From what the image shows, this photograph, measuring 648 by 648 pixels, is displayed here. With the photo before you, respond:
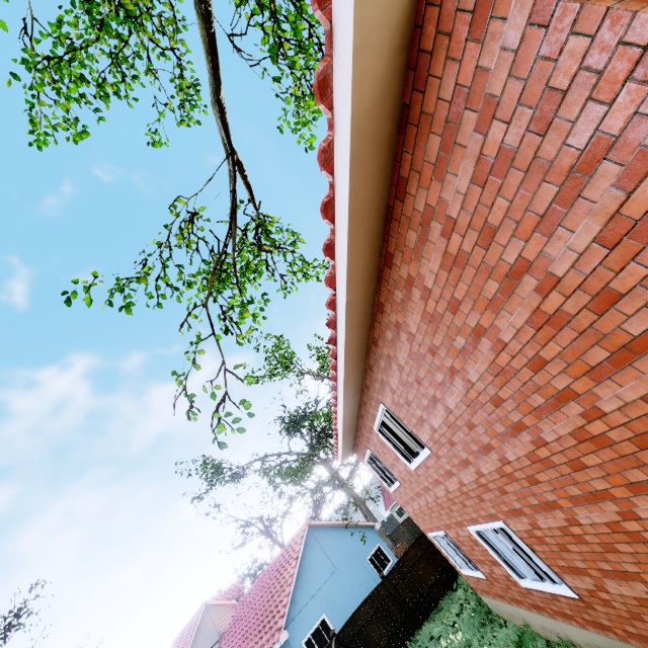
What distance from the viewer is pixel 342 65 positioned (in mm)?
2301

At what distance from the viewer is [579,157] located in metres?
2.06

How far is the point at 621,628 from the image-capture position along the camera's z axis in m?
4.82

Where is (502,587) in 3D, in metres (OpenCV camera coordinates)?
(4.42, 6.52, 8.01)

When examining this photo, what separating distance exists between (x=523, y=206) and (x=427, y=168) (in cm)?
91

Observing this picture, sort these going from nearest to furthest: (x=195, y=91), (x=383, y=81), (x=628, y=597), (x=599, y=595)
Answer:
(x=383, y=81)
(x=628, y=597)
(x=599, y=595)
(x=195, y=91)

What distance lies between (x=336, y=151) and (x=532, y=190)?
1.59 meters

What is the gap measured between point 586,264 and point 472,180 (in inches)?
42.3

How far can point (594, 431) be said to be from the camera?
3.17 meters

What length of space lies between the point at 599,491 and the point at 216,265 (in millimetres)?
6322

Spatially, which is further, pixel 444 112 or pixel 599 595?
pixel 599 595

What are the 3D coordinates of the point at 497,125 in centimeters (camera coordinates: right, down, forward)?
(124, -142, 231)

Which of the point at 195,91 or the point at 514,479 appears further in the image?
the point at 195,91

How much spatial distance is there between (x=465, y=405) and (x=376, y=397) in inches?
112

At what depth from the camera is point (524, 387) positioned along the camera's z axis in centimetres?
356

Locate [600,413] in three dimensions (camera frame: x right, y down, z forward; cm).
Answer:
(257, 83, 300)

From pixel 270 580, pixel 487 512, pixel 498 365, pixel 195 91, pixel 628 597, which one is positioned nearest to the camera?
pixel 498 365

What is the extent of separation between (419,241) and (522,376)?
1.83m

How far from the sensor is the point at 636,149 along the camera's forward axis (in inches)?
72.4

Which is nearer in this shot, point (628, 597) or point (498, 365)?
point (498, 365)

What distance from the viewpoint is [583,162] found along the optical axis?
81.0 inches

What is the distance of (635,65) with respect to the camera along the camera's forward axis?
1668mm

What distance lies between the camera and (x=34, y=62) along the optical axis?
648 cm
